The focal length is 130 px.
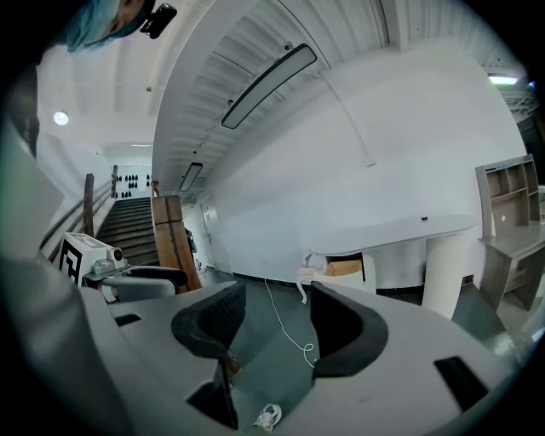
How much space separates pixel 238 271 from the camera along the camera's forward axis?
2608 mm

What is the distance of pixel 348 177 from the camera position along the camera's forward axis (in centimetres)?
110.8

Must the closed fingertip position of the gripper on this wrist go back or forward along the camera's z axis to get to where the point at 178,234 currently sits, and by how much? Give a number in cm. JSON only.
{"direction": "forward", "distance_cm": 50.7}

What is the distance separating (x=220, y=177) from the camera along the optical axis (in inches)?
105.07

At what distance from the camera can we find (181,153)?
6.408 ft

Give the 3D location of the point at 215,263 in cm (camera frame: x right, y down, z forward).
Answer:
(-172.7, 136.4, 347.7)

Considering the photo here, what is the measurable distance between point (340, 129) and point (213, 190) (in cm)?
290.8

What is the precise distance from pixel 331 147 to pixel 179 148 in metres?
2.399

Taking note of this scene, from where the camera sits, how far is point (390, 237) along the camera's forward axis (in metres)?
0.602

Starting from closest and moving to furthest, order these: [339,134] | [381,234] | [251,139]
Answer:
[381,234] < [339,134] < [251,139]

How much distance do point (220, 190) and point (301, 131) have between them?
2120mm

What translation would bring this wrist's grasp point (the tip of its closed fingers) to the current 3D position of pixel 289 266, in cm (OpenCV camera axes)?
(23.6, 63.3, 159.2)

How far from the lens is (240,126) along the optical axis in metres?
1.821

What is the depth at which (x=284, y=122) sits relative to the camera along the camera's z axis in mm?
1474

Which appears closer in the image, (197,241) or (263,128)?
(263,128)

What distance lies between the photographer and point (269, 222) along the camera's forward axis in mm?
1855

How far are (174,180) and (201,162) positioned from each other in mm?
1052

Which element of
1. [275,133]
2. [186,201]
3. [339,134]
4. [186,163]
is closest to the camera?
[339,134]

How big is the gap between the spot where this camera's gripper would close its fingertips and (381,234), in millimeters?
929

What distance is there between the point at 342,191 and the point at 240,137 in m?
2.007

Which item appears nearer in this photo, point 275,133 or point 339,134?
point 339,134

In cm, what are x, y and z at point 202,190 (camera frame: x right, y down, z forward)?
(-212.1, -81.1, 348.9)

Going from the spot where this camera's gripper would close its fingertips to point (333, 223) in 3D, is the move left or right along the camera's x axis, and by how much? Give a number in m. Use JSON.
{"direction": "right", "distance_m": 0.633}

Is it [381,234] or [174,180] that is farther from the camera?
[174,180]

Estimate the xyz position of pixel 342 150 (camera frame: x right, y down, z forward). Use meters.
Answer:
(0.690, -0.670, 1.099)

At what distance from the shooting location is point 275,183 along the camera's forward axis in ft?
5.590

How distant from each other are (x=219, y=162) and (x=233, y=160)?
0.631 m
